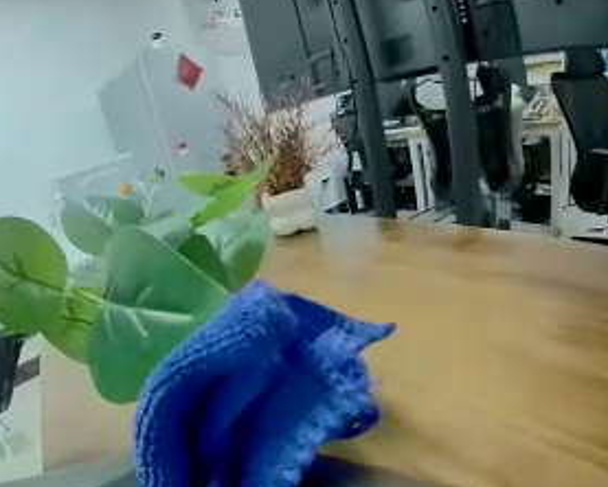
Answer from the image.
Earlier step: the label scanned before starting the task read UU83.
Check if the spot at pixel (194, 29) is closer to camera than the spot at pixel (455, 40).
no
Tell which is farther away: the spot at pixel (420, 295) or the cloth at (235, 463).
the spot at pixel (420, 295)
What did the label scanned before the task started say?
The label read UU83.
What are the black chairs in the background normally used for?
They are normally used for sitting at a desk.
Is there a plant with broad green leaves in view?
Yes, a plant with broad green leaves is on the left.
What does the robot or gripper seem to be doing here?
It seems to be handling a blue cloth over a wooden table, perhaps to wipe or move it.
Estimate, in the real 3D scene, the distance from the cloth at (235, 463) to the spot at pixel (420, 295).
31.7 cm
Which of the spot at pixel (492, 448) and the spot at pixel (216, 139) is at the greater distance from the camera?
the spot at pixel (216, 139)
